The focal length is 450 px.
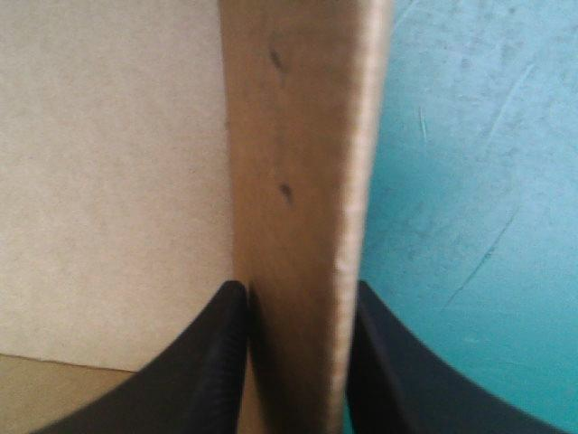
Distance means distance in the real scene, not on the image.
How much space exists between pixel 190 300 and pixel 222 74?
0.093 meters

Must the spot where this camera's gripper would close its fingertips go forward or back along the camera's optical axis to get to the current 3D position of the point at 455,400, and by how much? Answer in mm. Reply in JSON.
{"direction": "back", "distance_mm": 54}

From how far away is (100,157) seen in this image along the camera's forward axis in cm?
17.5

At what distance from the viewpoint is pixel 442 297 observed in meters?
0.170

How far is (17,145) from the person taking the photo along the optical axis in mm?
177

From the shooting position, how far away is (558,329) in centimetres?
16.7

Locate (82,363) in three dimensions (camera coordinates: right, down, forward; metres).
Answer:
(-0.091, 0.074, 0.199)

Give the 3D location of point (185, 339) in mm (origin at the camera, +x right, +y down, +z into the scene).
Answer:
(-20, 28, 88)

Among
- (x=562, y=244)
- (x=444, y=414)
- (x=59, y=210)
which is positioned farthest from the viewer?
(x=59, y=210)

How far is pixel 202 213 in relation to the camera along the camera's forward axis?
17.4cm

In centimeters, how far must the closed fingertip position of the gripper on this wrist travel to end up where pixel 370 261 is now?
5.7

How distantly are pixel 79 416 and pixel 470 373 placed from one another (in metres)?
0.157

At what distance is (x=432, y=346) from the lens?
0.176m

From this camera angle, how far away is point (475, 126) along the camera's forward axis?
0.497 feet

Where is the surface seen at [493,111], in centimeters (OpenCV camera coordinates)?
(6.8, -2.8, 15.0)

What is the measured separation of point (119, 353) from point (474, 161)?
0.546ft

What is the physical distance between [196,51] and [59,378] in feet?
0.480

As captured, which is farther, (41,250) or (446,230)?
(41,250)

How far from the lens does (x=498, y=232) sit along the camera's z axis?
160 mm

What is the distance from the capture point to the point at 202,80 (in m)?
0.160

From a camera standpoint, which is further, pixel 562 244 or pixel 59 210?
pixel 59 210

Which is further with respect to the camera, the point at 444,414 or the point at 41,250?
the point at 41,250

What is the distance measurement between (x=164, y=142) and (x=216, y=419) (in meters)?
0.113

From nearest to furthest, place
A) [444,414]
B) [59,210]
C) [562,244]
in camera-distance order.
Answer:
[444,414], [562,244], [59,210]

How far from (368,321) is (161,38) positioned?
121 mm

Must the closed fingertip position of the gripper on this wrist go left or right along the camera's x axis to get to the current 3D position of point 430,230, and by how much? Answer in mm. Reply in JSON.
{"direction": "right", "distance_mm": 51}

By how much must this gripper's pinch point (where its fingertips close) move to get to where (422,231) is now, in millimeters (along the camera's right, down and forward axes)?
(48, -19, 42)
